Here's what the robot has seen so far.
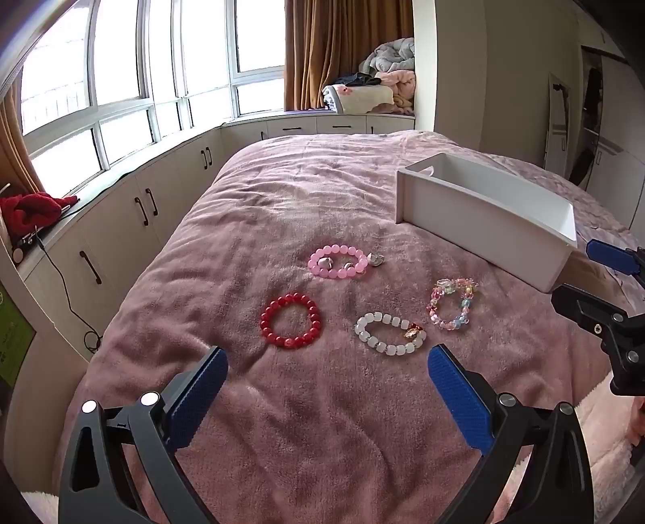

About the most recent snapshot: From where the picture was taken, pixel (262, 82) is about 170.9cm away.
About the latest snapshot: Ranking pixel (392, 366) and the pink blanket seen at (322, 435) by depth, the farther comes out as pixel (392, 366).
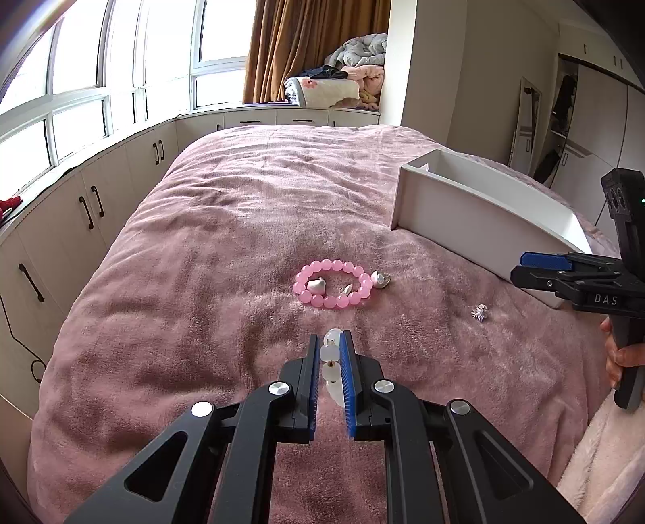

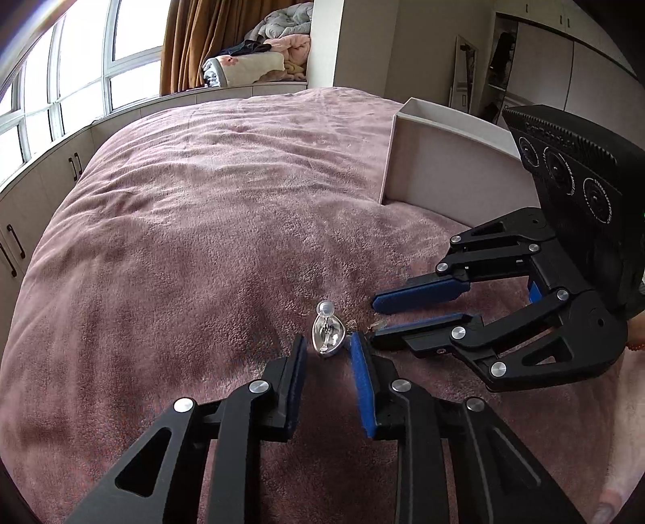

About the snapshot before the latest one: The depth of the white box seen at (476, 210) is 25.4cm.
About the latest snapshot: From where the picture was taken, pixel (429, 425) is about 5.7cm away.
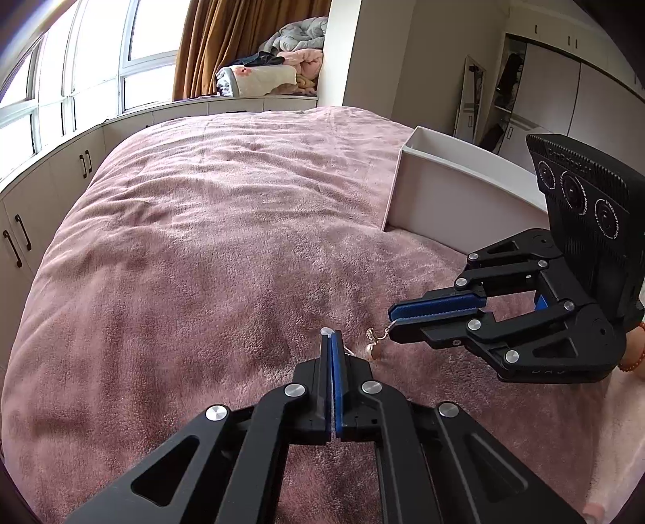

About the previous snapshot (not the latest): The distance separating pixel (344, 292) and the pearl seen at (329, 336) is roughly 3.5cm.
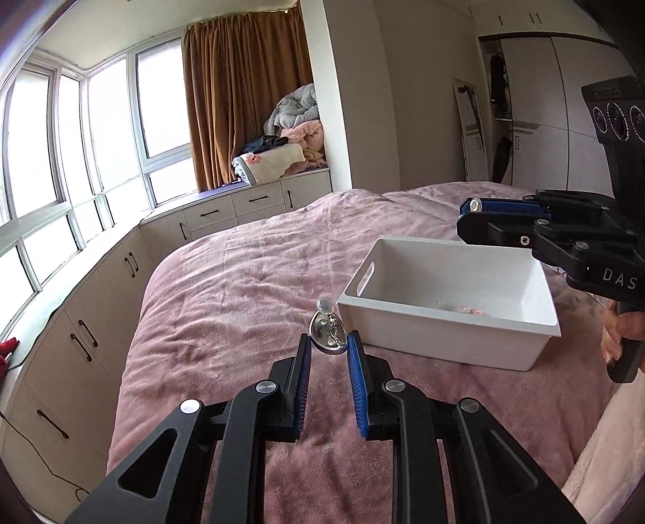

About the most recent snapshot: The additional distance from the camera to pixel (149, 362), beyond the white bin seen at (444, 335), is 6.9cm.
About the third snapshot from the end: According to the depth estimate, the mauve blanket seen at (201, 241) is 15.5cm from the camera.
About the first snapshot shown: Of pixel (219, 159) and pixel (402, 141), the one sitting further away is pixel (219, 159).
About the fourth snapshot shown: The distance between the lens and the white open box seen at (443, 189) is 21.9cm.
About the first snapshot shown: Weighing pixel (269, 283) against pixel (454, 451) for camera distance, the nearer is pixel (454, 451).
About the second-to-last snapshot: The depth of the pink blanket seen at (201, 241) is 18.6cm.
